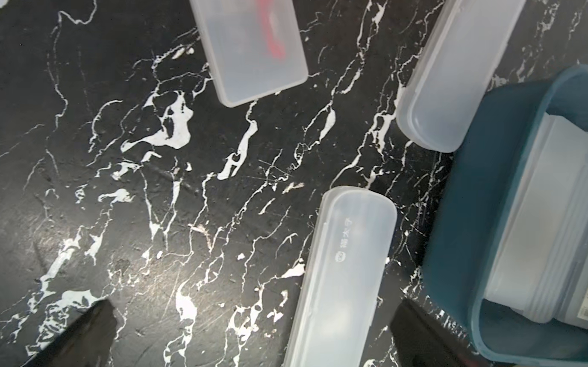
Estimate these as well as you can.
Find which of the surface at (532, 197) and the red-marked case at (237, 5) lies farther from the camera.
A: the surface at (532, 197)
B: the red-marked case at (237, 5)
A
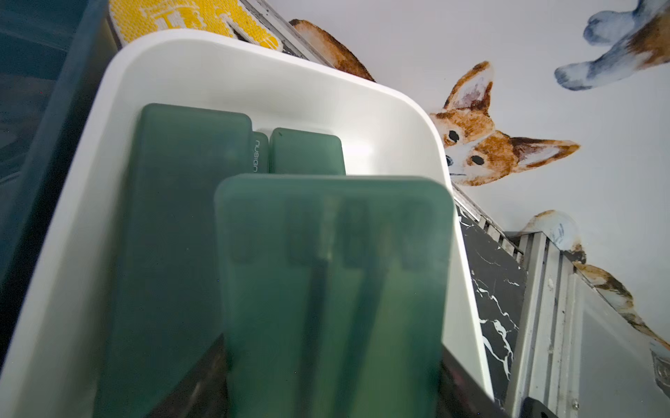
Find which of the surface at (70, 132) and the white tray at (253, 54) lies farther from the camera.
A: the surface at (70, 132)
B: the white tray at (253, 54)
B
